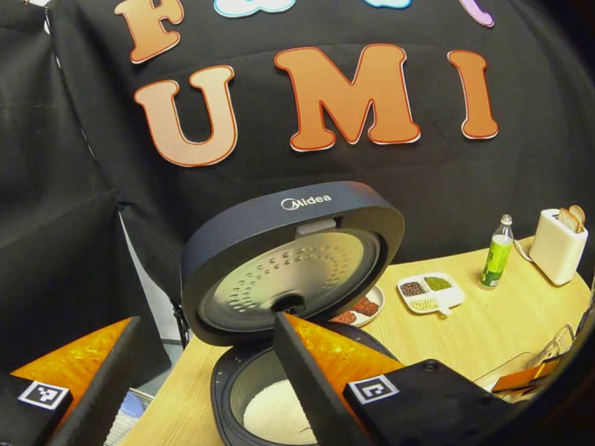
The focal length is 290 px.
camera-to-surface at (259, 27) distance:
57 cm
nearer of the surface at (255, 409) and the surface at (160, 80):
the surface at (255, 409)
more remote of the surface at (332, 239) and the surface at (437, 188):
the surface at (437, 188)
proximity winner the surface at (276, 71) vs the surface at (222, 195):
the surface at (276, 71)
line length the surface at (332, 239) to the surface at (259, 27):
68 cm
